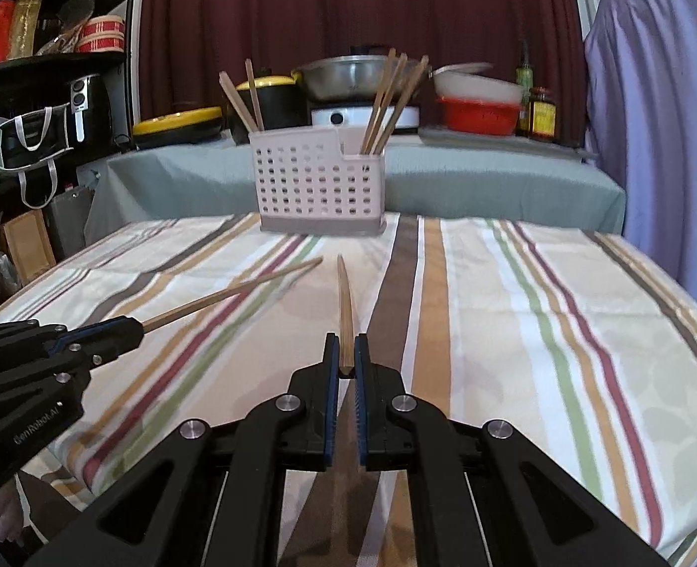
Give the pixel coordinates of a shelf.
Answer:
[48, 61]

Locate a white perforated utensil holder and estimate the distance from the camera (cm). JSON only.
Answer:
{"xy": [320, 180], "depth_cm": 38.4}

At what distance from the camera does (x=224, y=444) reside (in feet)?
0.20

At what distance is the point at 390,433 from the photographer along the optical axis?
0.07m

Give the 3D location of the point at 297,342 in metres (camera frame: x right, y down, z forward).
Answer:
(-0.038, 0.044, 0.222)

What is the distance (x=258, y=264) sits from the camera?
1.132 ft

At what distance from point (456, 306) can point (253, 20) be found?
124.6 centimetres

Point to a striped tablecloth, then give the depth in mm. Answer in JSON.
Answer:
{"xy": [546, 320], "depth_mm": 222}

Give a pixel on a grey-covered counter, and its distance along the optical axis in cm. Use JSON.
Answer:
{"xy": [496, 180], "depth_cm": 47.3}

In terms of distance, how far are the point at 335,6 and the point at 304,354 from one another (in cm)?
115.6

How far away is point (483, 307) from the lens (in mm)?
248

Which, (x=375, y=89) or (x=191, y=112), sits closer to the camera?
(x=375, y=89)

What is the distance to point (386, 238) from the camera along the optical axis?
0.40m

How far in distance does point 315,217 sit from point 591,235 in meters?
0.45

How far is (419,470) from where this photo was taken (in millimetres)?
54

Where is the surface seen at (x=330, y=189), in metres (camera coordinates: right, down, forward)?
(-0.024, -0.122, 0.387)

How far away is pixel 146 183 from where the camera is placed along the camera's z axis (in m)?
0.66

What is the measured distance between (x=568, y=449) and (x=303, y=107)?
0.83 m

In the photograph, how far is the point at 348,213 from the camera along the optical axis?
399mm

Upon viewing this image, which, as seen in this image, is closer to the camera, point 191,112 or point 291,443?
point 291,443

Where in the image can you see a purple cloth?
[661,120]

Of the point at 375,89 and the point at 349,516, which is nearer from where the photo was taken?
the point at 349,516
